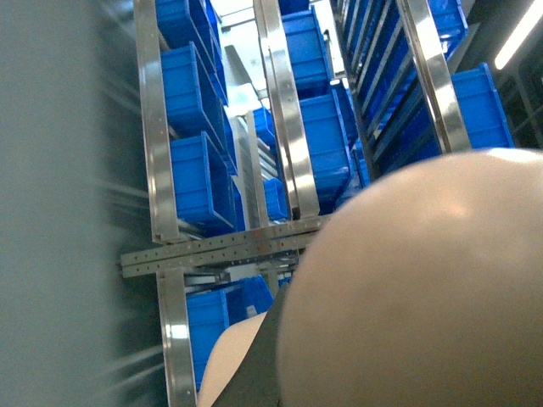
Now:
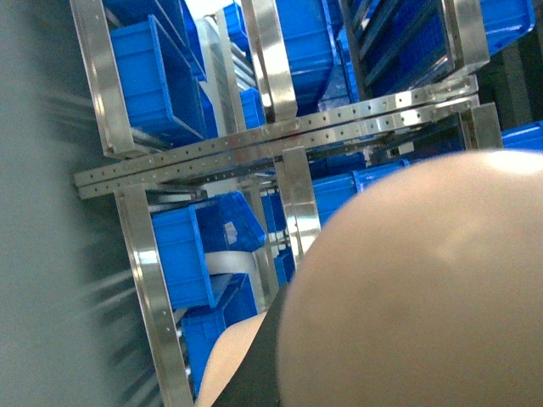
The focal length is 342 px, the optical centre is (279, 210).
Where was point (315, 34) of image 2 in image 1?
[335, 151]
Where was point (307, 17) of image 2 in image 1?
[328, 138]
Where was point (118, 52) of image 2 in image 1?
[174, 158]
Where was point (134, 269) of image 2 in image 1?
[165, 344]
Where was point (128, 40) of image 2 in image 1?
[183, 149]
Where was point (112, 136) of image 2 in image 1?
[161, 225]
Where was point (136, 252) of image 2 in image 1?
[168, 329]
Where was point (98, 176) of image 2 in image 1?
[142, 258]
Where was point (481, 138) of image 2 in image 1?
hidden
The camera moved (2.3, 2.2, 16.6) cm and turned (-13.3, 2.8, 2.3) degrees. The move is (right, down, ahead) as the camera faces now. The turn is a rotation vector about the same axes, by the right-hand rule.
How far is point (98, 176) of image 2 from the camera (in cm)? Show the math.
Same point in image 1: (142, 258)
Lens distortion: small
Without the rotation = (142, 258) rotated by (13.3, -2.8, -2.3) degrees = (124, 184)
Shift in x = 124 - 98 = 26 px
Pixels from centre = 124 - 279 = -155 px
Depth = (focal length * move right - pixels from centre * move ahead) / shift = (342 * 2.3 - (-155) * 16.6) / 26 = (786.6 - (-2573)) / 26 = 3359.6 / 26 = 129.2 cm
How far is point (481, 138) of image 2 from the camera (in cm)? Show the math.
Same point in image 1: hidden, so can't triangulate
Estimated depth: about 95.9 cm
